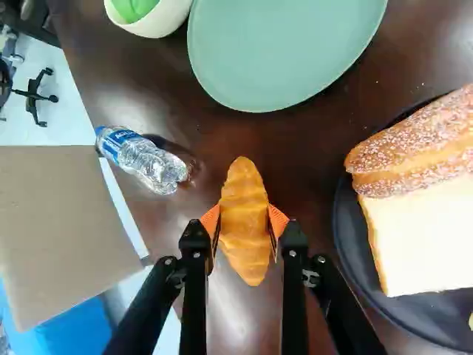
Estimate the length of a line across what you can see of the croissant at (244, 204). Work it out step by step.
Real span ≈ 13.0 cm
Edge pixels: (244, 157), (244, 281)
Span in the image = 281 - 157 = 124 px
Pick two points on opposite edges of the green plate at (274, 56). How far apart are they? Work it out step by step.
Real span ≈ 22.2 cm
Edge pixels: (190, 56), (358, 56)
Span in the image = 358 - 190 = 168 px
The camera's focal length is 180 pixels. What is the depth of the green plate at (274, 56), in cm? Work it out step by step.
Depth = focal length × real span / span in the image = 180 × 22.2 / 168 = 23.8 cm
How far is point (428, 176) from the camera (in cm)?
13.2
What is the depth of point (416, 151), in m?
0.128
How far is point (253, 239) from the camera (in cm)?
16.6
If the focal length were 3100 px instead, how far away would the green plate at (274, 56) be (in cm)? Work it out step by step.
Depth = focal length × real span / span in the image = 3100 × 22.2 / 168 = 409.6 cm
